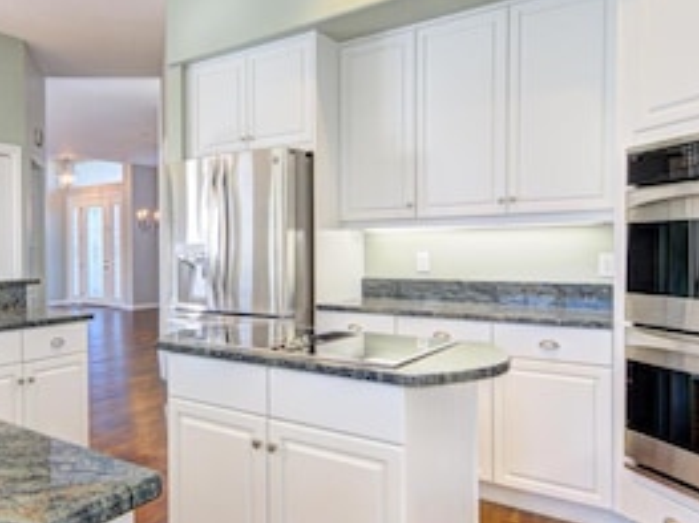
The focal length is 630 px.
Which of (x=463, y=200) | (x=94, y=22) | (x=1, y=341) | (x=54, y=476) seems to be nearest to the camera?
(x=54, y=476)

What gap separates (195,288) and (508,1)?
2.08 metres

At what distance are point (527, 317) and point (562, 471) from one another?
2.08 ft

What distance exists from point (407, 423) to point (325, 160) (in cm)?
195

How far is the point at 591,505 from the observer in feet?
9.42

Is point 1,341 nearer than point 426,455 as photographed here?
No

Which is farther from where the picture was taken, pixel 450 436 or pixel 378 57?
pixel 378 57

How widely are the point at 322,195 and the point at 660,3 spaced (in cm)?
156

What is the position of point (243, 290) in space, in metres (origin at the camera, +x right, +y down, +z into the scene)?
(-0.59, 0.15, 3.30)

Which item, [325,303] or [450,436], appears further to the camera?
[325,303]

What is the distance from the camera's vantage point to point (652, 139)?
8.32 ft

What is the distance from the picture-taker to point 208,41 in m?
3.38

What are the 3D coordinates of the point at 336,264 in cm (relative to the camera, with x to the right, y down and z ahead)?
(-11, 1, 352)

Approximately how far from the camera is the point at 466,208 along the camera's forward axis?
3218 mm

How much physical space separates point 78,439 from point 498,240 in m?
2.36

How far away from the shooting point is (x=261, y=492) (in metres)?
1.86

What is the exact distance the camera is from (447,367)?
170 centimetres

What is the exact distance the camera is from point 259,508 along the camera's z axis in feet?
6.13

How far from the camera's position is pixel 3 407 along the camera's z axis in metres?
2.63

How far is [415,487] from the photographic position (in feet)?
5.58

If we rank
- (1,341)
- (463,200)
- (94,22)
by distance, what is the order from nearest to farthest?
(1,341)
(463,200)
(94,22)

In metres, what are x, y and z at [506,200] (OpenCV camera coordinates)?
(0.66, -0.29, 3.13)

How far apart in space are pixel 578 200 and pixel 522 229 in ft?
1.41
